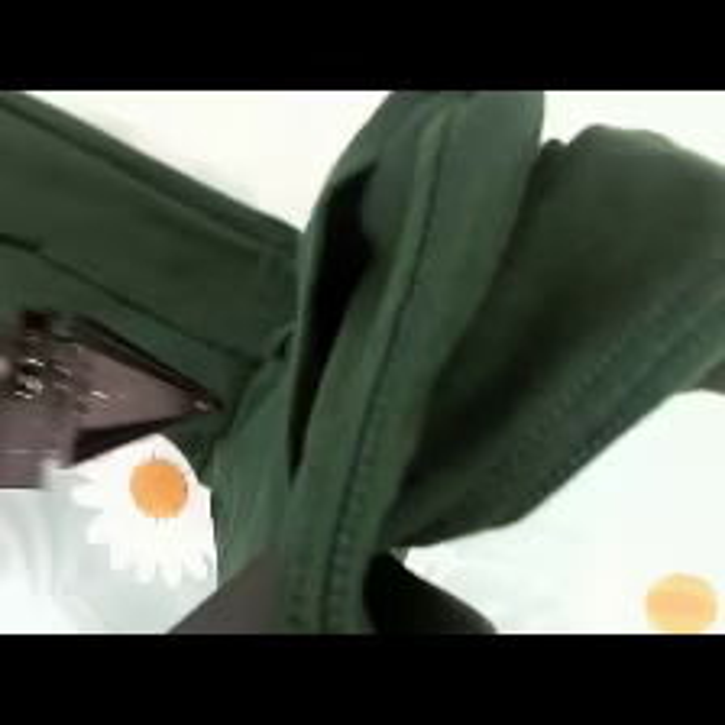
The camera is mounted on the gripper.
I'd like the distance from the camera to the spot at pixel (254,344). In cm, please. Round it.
44cm
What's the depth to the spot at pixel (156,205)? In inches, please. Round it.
17in
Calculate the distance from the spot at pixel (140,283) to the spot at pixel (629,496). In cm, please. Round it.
31cm
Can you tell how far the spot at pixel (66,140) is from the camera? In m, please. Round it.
0.45m
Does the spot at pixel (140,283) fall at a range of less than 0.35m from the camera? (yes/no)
no
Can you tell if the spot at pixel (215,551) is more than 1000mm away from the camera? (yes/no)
no
